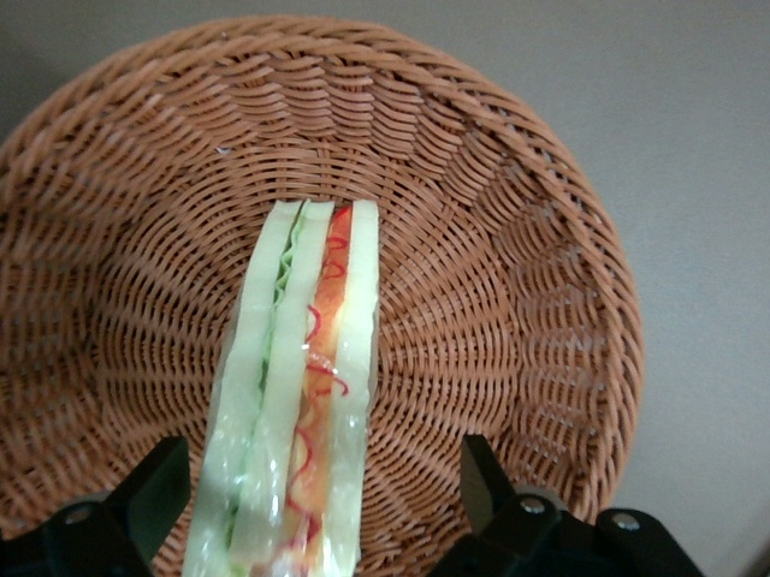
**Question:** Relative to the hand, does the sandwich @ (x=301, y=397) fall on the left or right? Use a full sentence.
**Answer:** With the gripper as reference, the sandwich @ (x=301, y=397) sits to the left.

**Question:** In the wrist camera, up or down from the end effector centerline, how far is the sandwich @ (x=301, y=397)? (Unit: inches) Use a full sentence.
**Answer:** The gripper-frame vertical offset from the gripper line to the sandwich @ (x=301, y=397) comes out to 0.9 inches up.

